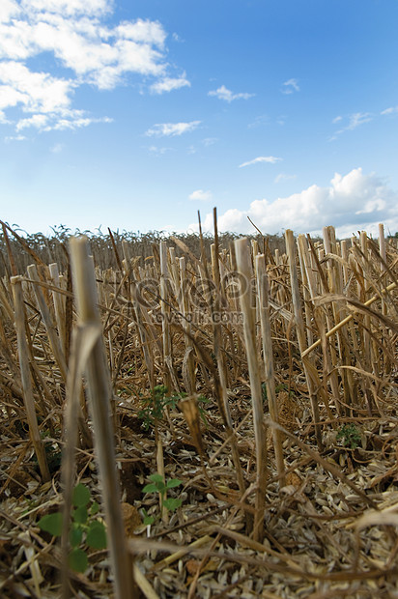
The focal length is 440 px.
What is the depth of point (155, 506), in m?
0.333
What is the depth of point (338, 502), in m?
0.334
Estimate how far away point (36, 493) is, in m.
0.353
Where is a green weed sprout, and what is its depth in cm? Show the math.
Pixel: (78, 527)
Edges: (75, 486), (82, 572)
Size in pixels = √((82 - 75)² + (572 - 486)²) = 86 px
Real size ≈ 4.9 cm
Distance = focal length × real size / size in pixels = 440 × 4.9 / 86 = 25.1 cm
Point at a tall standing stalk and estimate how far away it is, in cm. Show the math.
Pixel: (255, 377)
Edges: (243, 238), (261, 539)
Size in pixels = √((261 - 243)² + (539 - 238)²) = 302 px
Real size ≈ 17.9 cm
Distance = focal length × real size / size in pixels = 440 × 17.9 / 302 = 26.1 cm
